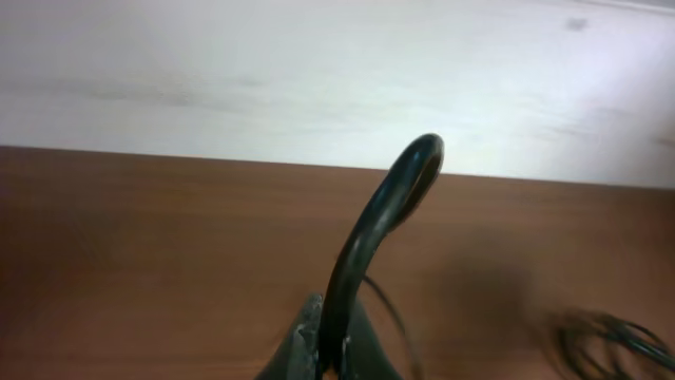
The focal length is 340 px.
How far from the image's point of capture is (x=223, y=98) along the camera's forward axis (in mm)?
602

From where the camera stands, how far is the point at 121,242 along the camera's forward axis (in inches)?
20.27

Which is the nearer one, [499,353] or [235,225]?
[499,353]

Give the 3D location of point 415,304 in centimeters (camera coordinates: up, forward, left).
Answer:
(-17.1, 51.2, -11.5)

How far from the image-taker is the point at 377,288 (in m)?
0.52

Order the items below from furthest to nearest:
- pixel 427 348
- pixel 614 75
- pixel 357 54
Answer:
pixel 614 75
pixel 357 54
pixel 427 348

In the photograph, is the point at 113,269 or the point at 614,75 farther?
the point at 614,75

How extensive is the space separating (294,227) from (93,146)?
0.42 metres

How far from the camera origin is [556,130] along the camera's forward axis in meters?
0.71

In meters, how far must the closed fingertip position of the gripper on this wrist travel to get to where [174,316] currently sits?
0.43

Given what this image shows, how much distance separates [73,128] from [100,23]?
0.711 feet

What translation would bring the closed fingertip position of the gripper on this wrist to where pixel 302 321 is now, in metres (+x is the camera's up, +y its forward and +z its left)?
(0.005, -0.020, 0.007)

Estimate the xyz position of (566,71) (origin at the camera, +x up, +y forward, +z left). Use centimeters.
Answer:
(21.7, 61.7, -41.6)

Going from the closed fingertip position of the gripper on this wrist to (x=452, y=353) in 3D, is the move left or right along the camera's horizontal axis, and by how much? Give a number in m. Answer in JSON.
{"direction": "right", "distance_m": 0.158}

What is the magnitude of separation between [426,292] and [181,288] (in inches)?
14.19

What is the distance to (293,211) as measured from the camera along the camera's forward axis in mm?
613

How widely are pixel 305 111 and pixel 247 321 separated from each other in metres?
0.37

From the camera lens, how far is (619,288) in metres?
0.59

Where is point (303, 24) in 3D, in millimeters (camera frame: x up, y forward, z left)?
(257, 529, 55)

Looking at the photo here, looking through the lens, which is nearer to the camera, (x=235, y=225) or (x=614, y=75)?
(x=235, y=225)

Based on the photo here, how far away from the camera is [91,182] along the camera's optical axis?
0.59 meters

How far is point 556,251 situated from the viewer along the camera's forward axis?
2.096 feet

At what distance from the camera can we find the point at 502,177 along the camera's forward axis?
2.584ft

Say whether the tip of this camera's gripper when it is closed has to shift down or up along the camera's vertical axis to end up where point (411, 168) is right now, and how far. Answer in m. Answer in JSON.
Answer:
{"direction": "up", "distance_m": 0.039}

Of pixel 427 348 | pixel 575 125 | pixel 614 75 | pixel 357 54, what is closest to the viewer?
pixel 427 348

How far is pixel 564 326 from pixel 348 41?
56.0 cm

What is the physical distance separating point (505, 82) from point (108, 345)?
73.1 cm
